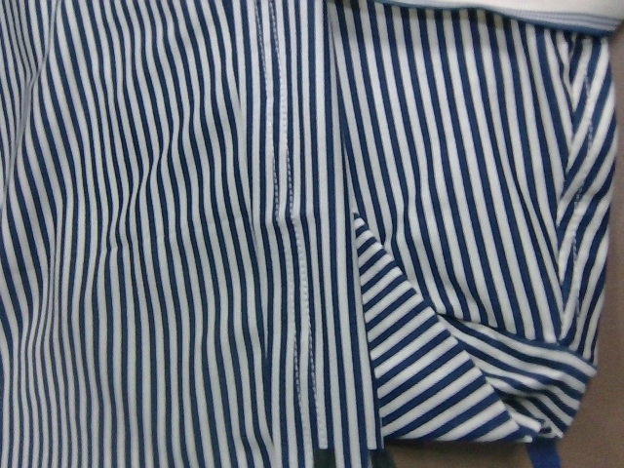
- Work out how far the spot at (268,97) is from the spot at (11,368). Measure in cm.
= 17.8
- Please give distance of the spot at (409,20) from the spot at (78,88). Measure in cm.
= 15.5
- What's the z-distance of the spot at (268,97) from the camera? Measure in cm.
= 18.9
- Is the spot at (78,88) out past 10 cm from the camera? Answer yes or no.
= yes
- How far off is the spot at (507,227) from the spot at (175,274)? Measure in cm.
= 13.6
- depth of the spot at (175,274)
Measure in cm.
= 19.6
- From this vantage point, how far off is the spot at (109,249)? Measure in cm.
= 20.5
